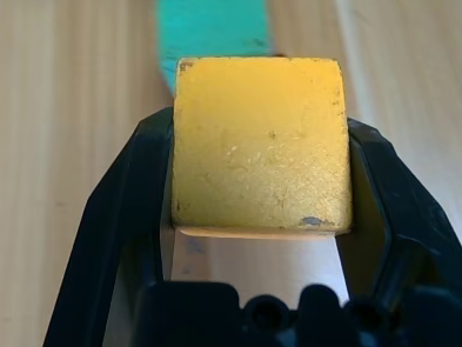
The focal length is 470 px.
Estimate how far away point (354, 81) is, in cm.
23.4
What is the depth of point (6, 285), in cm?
21.4
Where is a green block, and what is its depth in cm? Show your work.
Position in the image: (212, 9)
Opposite edges: (158, 32), (267, 18)
Apparent size = sqrt((267 - 158)**2 + (32 - 18)**2) = 110 px
Real size ~ 3.9 cm
Distance from the camera = focal length * real size / apparent size = 470 * 3.9 / 110 = 16.7 cm
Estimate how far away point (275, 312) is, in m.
0.064
